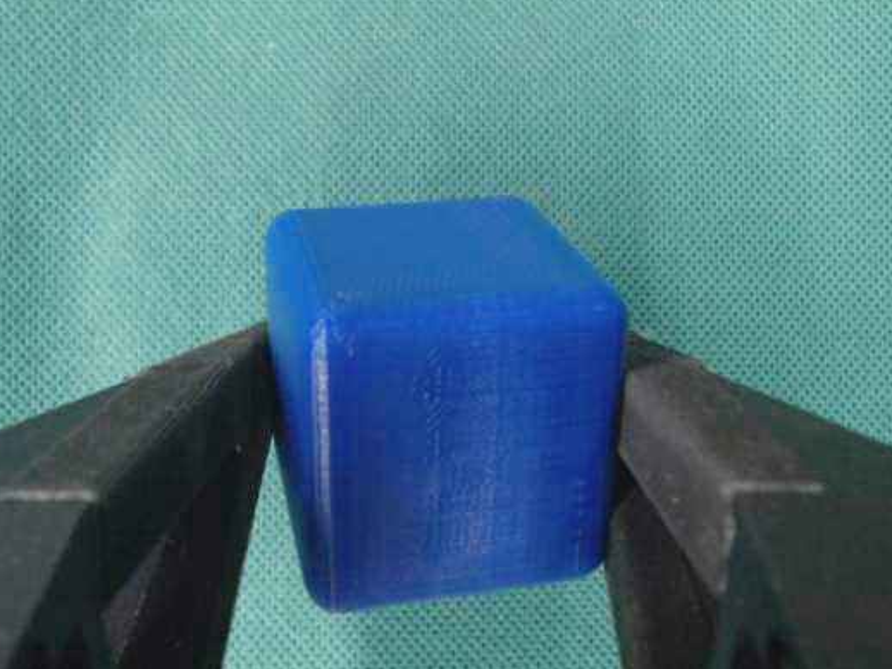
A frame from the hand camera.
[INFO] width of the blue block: 1.6 in
